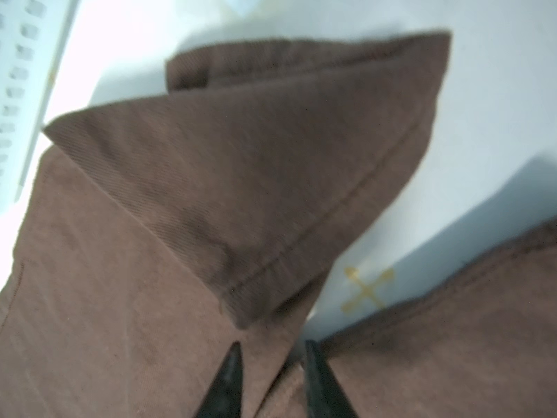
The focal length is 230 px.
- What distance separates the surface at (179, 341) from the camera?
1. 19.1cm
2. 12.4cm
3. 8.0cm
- 2
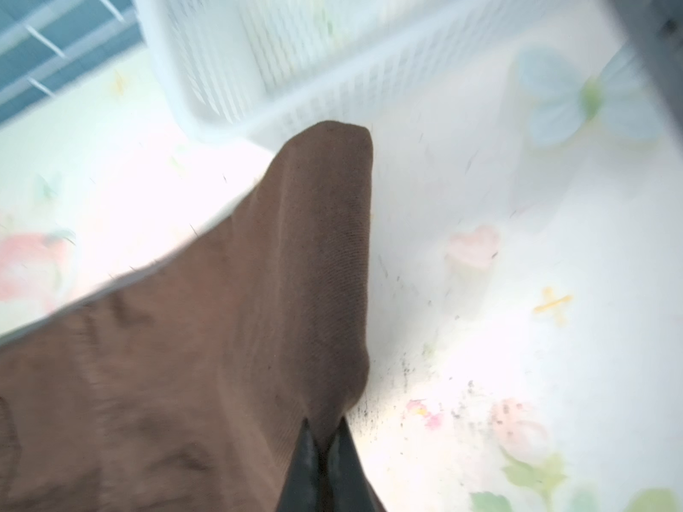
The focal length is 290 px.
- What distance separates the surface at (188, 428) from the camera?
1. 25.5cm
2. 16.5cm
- 1
